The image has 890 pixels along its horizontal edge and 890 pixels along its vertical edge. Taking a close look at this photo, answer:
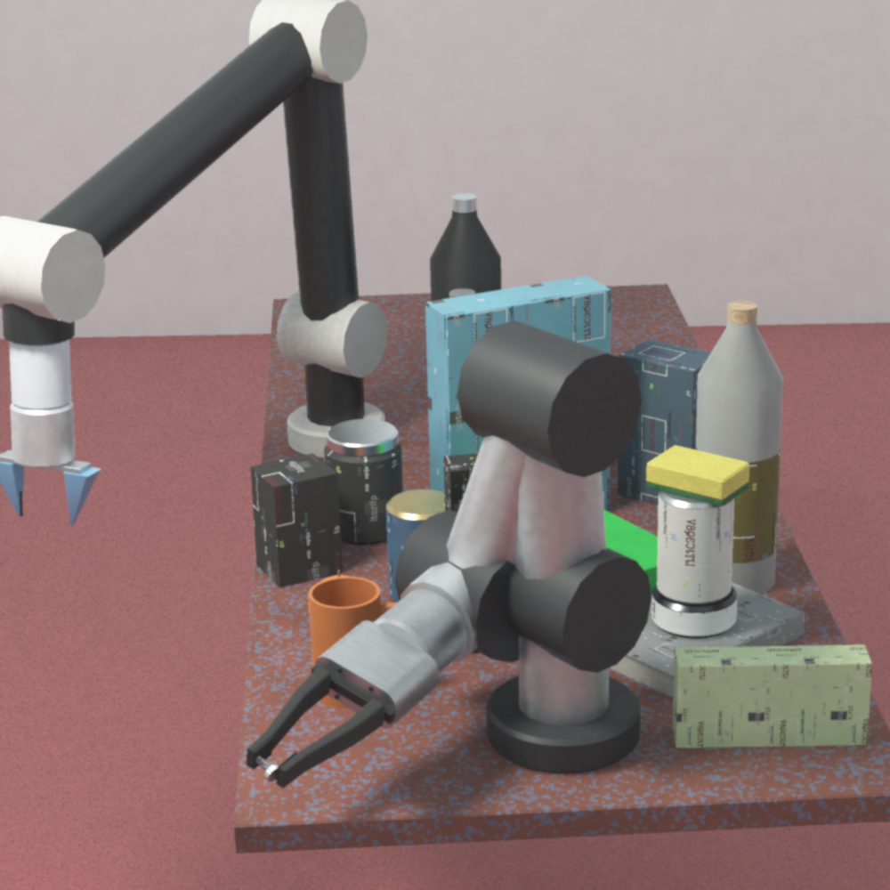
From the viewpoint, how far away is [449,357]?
2256 millimetres

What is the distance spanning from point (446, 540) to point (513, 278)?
314.4 cm

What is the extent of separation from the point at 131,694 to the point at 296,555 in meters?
1.256

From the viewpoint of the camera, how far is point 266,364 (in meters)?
4.875

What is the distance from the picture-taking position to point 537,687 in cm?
189.4

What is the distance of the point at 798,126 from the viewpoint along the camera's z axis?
15.974 feet

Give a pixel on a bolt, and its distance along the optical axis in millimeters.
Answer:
[270, 770], 1710 millimeters

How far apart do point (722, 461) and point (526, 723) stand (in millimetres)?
339

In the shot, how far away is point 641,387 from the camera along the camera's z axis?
2.394 meters

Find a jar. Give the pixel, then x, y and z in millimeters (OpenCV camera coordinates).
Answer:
(365,476), at (-88, 35, 2313)

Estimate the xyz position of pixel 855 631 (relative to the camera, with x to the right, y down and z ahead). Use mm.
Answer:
(703, 319, 3565)

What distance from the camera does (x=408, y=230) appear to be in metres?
4.974

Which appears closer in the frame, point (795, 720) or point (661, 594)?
point (795, 720)

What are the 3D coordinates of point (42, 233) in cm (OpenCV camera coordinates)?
(-40.3, -21.1, 208.3)

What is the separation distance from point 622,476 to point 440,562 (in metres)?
0.594

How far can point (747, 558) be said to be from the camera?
2191mm

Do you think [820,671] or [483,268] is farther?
[483,268]

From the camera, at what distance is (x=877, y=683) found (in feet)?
11.143

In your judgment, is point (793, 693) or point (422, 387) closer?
point (793, 693)
